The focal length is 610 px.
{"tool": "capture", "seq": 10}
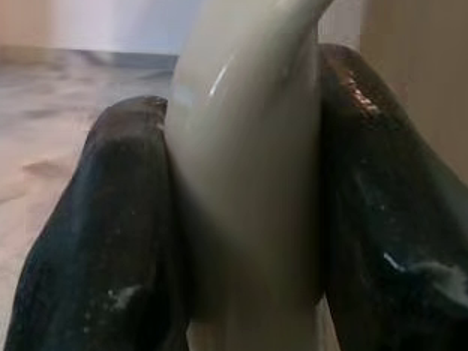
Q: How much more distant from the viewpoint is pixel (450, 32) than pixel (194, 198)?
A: 68.6 cm
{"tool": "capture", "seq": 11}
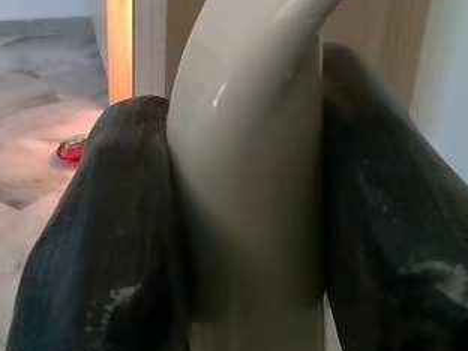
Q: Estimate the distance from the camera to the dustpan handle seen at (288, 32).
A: 6.4 cm
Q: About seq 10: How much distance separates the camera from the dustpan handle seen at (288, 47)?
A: 6.4 cm
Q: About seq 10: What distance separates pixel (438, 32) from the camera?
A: 75.8 cm
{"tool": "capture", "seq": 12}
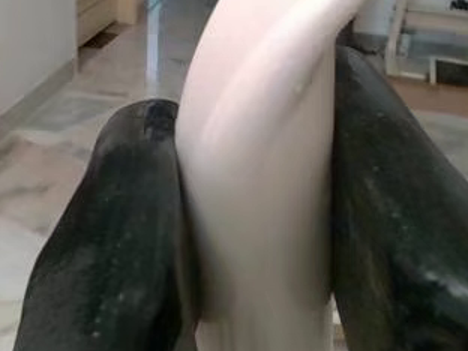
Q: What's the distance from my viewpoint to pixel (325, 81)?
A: 6.9 cm
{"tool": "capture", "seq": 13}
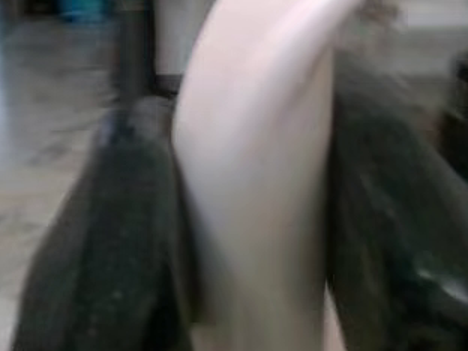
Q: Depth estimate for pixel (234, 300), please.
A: 7.9 cm
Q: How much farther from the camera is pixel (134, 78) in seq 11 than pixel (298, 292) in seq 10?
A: 120.8 cm
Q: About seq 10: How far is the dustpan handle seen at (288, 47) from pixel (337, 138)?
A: 1.4 cm
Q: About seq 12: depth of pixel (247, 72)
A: 6.5 cm
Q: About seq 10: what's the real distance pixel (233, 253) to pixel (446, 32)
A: 75.4 cm
